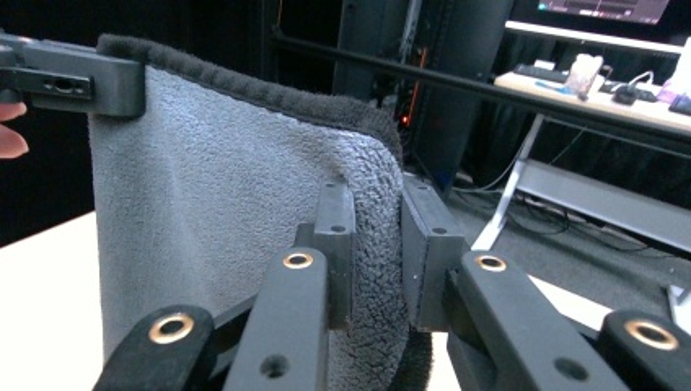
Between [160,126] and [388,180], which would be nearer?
[388,180]

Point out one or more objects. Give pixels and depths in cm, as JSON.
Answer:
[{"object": "towel", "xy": [212, 186], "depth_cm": 14.4}]

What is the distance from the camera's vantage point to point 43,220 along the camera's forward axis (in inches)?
42.90

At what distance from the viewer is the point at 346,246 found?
0.07 meters

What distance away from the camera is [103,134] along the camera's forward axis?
6.50 inches

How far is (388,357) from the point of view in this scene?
0.09 m

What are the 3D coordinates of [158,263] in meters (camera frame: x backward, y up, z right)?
(-0.176, -0.034, -0.093)

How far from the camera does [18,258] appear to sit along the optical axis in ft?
1.40

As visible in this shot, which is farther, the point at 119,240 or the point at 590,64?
the point at 590,64

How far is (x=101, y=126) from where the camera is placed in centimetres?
16.4

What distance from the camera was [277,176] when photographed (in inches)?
4.62

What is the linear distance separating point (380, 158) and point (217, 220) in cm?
7.8

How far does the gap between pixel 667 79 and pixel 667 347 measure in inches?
66.37

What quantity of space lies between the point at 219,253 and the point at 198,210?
0.02 meters

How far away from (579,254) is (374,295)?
73.88 inches

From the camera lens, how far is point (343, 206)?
0.283 ft

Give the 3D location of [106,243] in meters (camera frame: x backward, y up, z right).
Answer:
(-0.183, -0.025, -0.124)

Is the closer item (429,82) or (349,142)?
(349,142)
